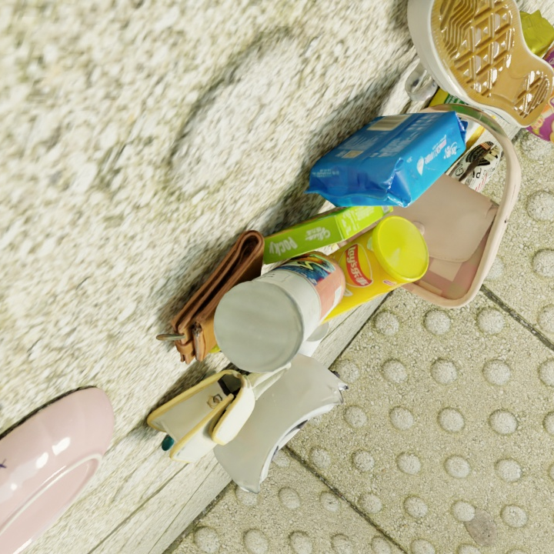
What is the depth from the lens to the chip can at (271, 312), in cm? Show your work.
Opposite edges: (323, 254), (232, 363)
Actual size parallel to the image plane ≈ 12.8 cm
Apparent size = √((323 - 232)² + (363 - 254)²) = 142 px
Focal length ≈ 710 px
Distance = focal length × actual size / apparent size = 710 × 12.8 / 142 = 64.0 cm
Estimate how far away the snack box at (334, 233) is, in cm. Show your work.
Opposite edges: (263, 250), (391, 207)
Actual size parallel to the image plane ≈ 13.2 cm
Apparent size = √((391 - 263)² + (250 - 207)²) = 135 px
Distance = focal length × actual size / apparent size = 710 × 13.2 / 135 = 69.4 cm
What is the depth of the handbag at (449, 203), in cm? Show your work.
Opposite edges: (486, 114), (422, 298)
Actual size parallel to the image plane ≈ 22.6 cm
Apparent size = √((486 - 422)² + (298 - 114)²) = 195 px
Distance = focal length × actual size / apparent size = 710 × 22.6 / 195 = 82.3 cm
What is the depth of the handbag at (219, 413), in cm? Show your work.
Opposite edges: (163, 443), (291, 365)
Actual size parallel to the image plane ≈ 18.3 cm
Apparent size = √((291 - 163)² + (443 - 365)²) = 150 px
Distance = focal length × actual size / apparent size = 710 × 18.3 / 150 = 86.6 cm
